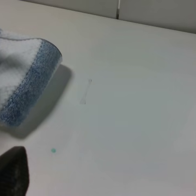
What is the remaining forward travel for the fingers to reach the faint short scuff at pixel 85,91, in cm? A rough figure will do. 36 centimetres.
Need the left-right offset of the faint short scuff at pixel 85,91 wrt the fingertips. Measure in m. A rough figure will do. Left: 0.06 metres.
